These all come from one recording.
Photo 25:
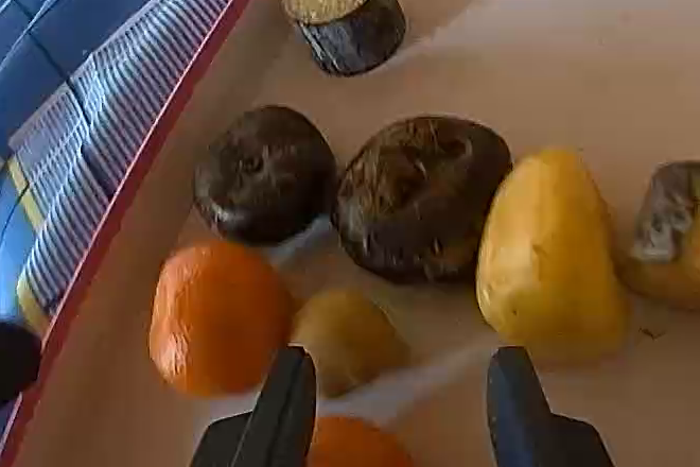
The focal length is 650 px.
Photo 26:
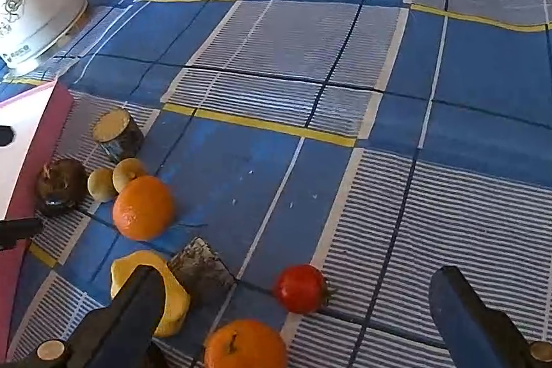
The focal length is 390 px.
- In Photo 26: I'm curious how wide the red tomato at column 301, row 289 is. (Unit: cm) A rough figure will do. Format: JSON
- {"result_cm": 3}
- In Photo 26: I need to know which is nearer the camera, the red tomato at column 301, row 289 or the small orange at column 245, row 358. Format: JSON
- {"result": "small orange"}
